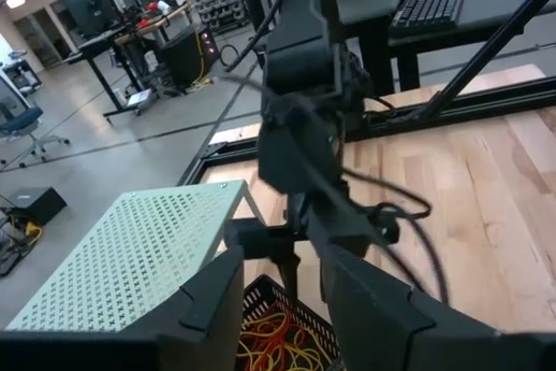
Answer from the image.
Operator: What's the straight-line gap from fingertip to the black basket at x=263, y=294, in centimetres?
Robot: around 38.2 centimetres
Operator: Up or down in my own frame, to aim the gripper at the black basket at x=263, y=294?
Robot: down
